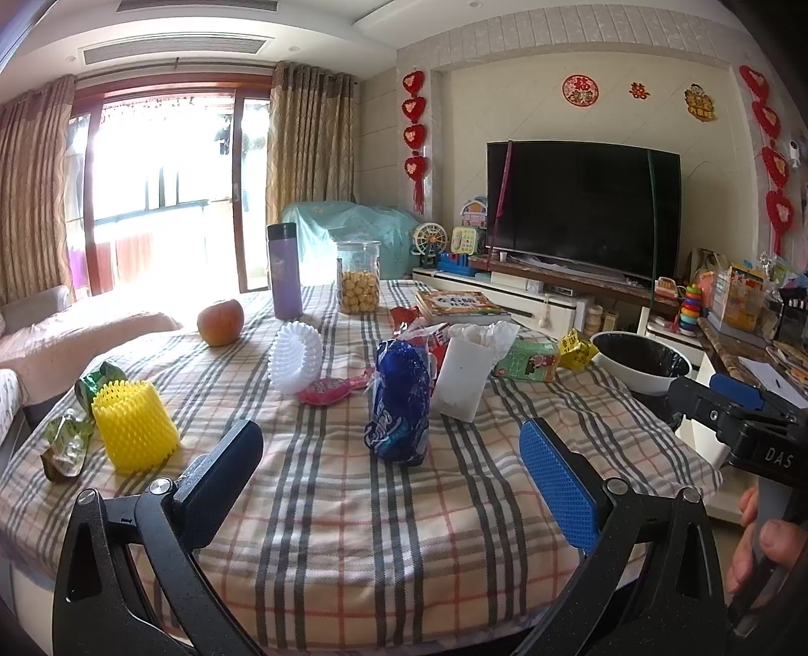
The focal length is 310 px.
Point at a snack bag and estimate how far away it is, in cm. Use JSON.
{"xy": [399, 401], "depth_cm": 24.7}
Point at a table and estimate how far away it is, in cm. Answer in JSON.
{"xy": [354, 530], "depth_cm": 19.3}
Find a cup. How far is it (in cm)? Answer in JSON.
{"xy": [465, 376], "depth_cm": 30.9}
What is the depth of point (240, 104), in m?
1.963
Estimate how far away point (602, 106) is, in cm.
116.6
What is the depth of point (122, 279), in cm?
257.6
